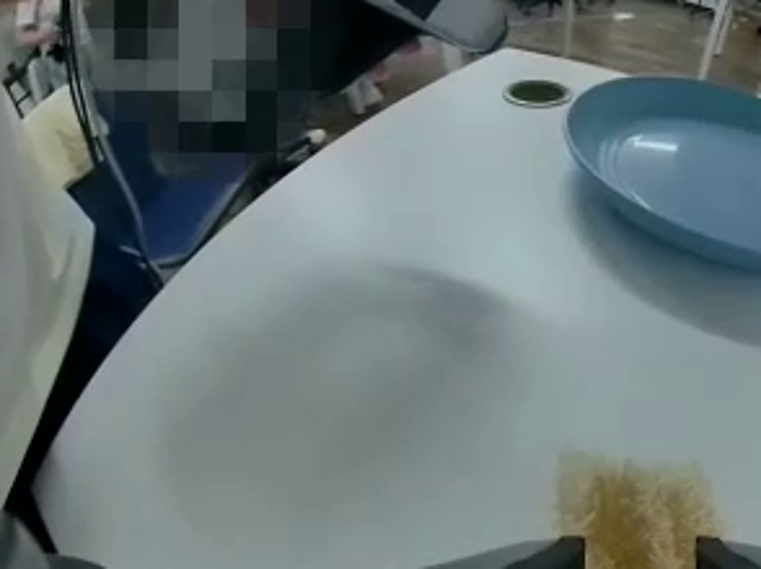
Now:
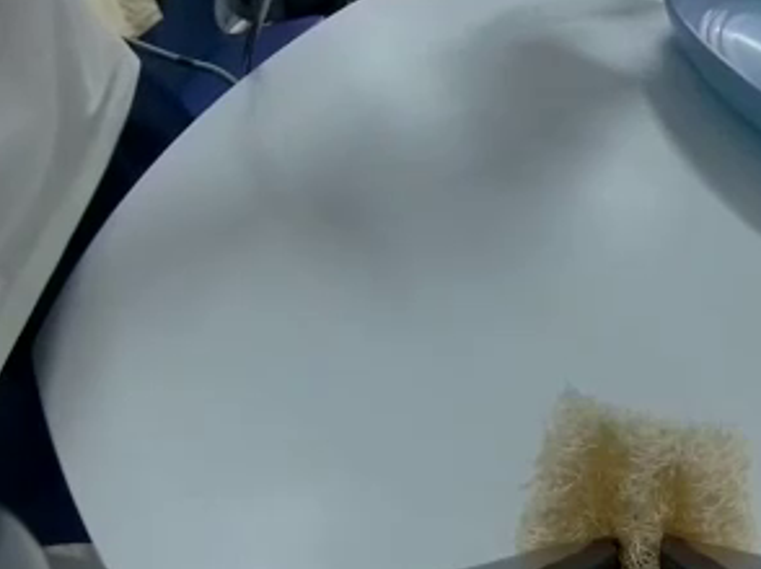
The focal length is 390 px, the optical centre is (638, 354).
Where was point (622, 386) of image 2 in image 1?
[589, 457]
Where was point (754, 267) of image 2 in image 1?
[673, 345]
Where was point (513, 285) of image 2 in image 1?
[488, 396]
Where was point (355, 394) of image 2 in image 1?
[373, 504]
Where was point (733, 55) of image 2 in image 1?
[626, 179]
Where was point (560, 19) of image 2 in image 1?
[483, 168]
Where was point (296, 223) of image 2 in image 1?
[292, 369]
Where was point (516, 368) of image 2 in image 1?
[503, 460]
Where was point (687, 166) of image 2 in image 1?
[606, 277]
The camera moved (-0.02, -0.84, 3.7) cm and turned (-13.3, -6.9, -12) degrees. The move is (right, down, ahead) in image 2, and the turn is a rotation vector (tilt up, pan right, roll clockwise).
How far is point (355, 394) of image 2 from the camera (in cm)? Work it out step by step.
Same point in image 1: (373, 504)
Lens distortion: too large to triangulate
Estimated depth ≈ 11.2 cm
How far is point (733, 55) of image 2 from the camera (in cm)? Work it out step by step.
Same point in image 1: (626, 179)
Lens distortion: too large to triangulate
Estimated depth ≈ 19.6 cm
